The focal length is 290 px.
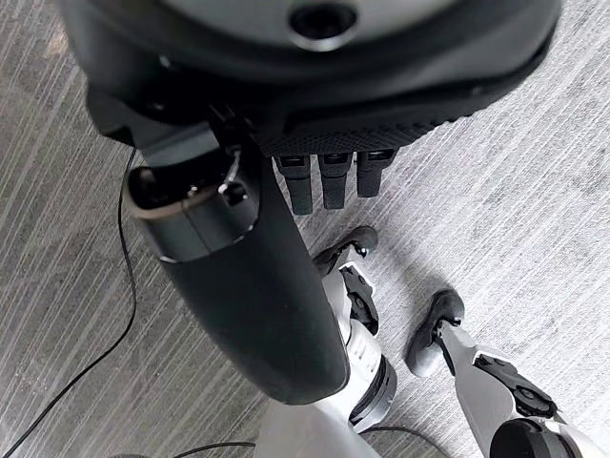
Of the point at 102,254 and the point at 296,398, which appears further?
the point at 102,254

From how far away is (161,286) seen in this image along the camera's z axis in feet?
2.112

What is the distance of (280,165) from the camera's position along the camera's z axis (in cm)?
13.1

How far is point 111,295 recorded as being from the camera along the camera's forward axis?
66.0cm

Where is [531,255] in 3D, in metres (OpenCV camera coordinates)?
(0.457, 0.034, 0.572)

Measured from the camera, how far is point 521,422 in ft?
0.997

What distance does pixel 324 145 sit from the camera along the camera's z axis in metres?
0.072

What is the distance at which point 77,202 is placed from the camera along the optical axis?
629 mm

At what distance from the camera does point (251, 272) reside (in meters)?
0.065

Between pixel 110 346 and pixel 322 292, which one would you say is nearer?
pixel 322 292

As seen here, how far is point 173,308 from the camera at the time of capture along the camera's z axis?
2.132 feet

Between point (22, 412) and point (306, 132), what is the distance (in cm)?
113.6

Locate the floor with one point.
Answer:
[534,143]

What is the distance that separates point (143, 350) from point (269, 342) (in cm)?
74.5

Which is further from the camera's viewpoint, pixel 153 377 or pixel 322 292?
pixel 153 377

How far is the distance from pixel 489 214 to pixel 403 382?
414 mm

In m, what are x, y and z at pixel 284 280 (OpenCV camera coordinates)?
(-0.005, 0.010, 0.070)

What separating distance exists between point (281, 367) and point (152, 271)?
648 millimetres
